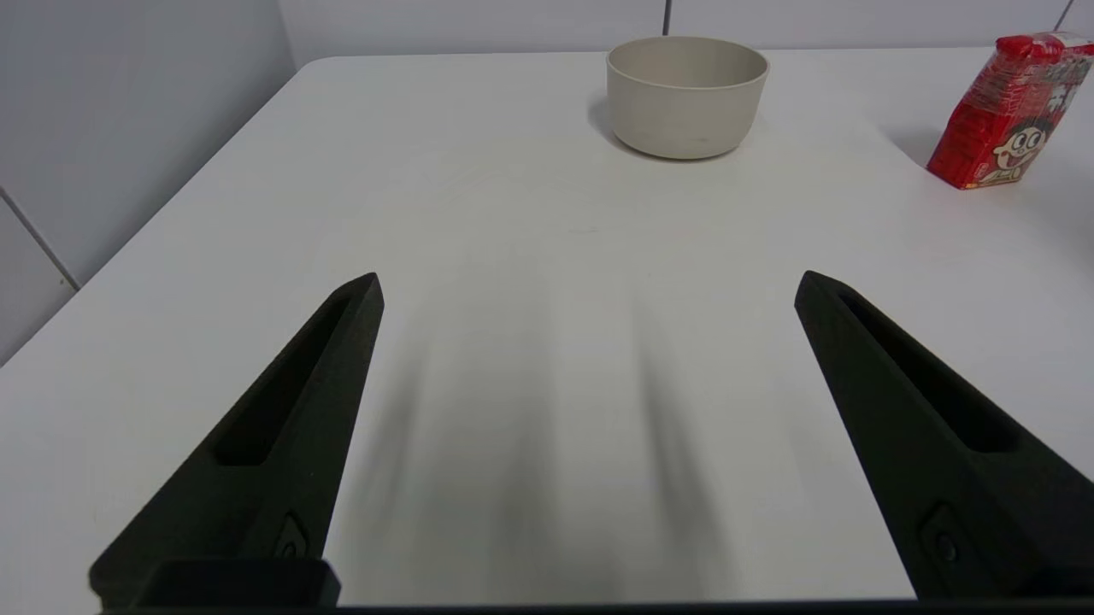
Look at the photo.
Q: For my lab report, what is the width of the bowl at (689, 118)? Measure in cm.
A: 10 cm
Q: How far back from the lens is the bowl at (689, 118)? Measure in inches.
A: 15 in
